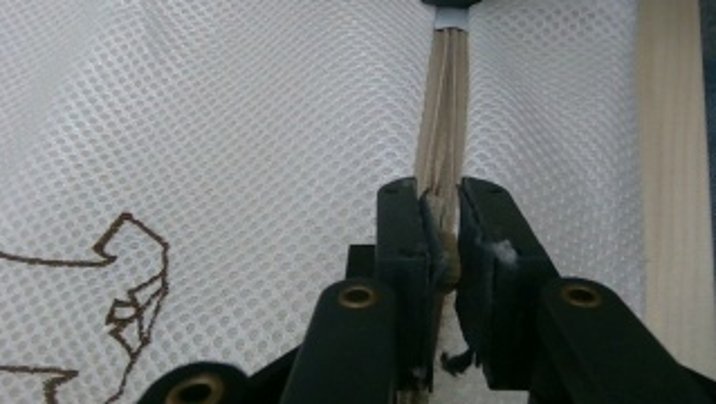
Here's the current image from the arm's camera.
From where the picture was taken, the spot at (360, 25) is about 7.4 inches away.
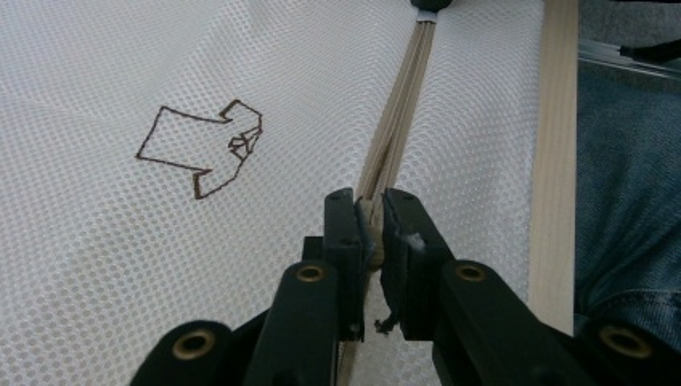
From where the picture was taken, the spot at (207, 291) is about 6.0 inches away.
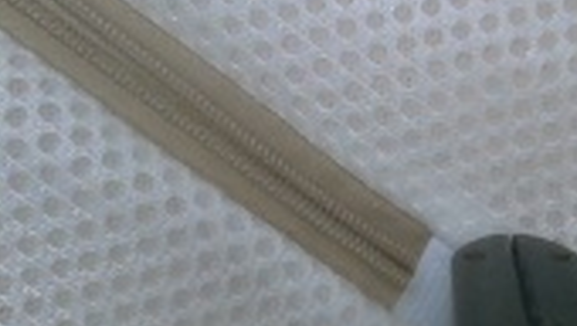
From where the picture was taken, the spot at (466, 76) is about 3.7 inches away.
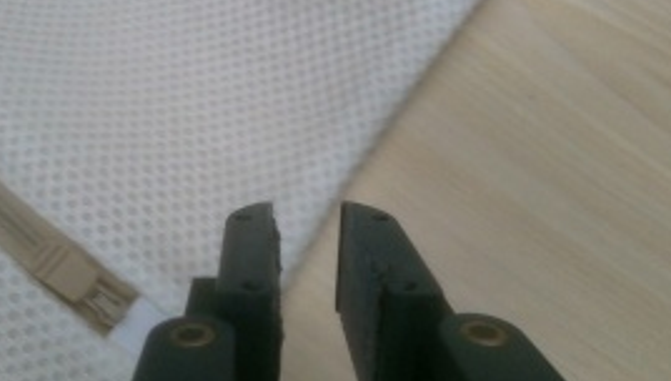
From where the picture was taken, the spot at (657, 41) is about 7.2 inches away.
